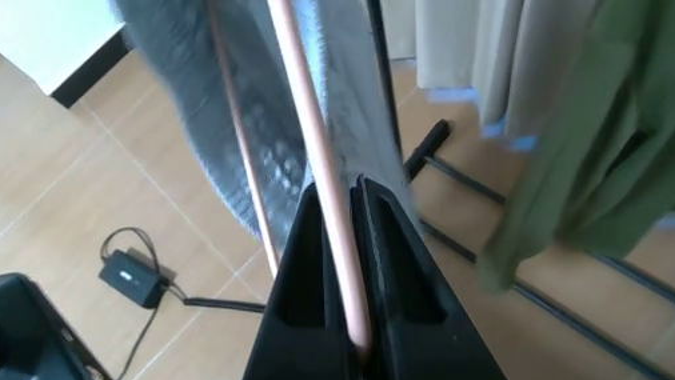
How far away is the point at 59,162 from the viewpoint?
5.011ft

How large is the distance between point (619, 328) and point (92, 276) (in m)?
1.396

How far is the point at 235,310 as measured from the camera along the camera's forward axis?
1.127 metres

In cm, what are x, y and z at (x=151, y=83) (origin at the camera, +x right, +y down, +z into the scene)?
(-68.1, -39.1, 156.4)

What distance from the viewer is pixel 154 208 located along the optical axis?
1.329 m

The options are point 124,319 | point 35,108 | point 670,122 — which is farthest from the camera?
point 35,108

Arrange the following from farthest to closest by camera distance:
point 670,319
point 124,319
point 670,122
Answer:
point 124,319 > point 670,319 > point 670,122

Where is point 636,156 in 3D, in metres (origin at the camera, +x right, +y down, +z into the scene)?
(0.266, -0.029, 0.399)

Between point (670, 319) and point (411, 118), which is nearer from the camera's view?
point (670, 319)

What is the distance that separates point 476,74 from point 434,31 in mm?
161

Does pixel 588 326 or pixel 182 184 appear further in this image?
pixel 182 184

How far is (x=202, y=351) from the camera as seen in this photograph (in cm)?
110.7

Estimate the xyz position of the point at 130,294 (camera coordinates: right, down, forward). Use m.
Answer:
(-0.583, 0.292, 1.176)

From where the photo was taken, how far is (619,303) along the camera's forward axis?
91.3 cm

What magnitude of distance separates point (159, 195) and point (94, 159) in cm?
35.2

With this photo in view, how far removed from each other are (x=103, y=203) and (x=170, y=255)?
13.92 inches

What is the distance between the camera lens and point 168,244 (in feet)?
4.138

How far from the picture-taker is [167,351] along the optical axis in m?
1.134

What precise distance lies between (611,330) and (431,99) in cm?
69.6

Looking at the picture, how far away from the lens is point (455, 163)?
1.138 m

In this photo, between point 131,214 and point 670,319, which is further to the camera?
point 131,214

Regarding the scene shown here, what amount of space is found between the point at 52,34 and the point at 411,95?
1347mm

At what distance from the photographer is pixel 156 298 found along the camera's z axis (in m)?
1.189
